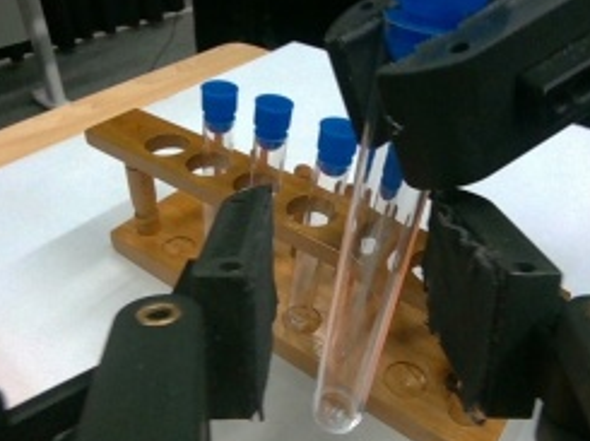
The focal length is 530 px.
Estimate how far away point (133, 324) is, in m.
0.068
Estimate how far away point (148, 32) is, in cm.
246.6
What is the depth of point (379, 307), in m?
0.109
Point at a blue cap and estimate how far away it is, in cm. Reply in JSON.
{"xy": [335, 138], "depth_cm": 20.0}
